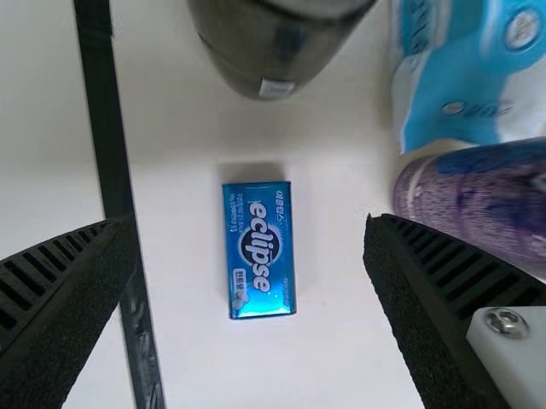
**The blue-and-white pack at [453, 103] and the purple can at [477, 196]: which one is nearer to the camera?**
the purple can

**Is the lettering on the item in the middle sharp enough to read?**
Yes, the large lettering is readable

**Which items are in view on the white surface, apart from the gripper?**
Blue tin, dark cylinder, purple can, blue-and-white pouch, black strip

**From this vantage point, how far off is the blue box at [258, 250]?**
18.6 centimeters

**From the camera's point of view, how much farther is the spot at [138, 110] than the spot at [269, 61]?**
7.7 centimeters

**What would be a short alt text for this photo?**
Small blue tin between black gripper fingers

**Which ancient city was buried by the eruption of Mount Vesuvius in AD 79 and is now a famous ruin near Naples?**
The city was Pompeii.

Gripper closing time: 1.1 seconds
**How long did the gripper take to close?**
The gripper took 1.1 seconds to close.

